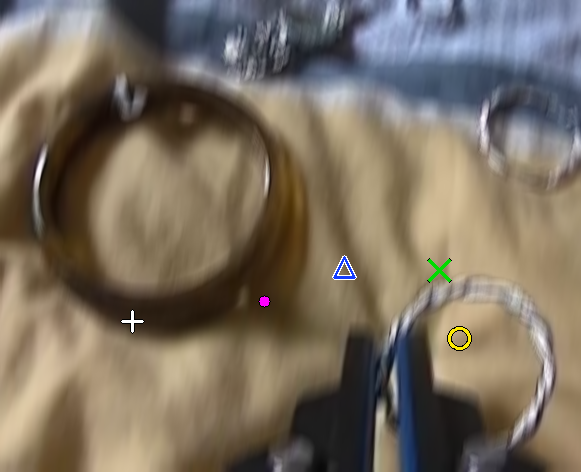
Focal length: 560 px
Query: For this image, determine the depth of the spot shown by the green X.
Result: 14.9 cm
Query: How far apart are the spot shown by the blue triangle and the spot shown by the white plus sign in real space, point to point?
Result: 5.8 cm
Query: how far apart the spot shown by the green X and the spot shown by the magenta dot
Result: 4.9 cm
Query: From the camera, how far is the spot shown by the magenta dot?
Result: 14.3 cm
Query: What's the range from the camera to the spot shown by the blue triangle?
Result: 14.8 cm
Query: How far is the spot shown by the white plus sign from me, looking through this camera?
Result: 13.7 cm
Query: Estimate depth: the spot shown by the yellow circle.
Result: 13.9 cm
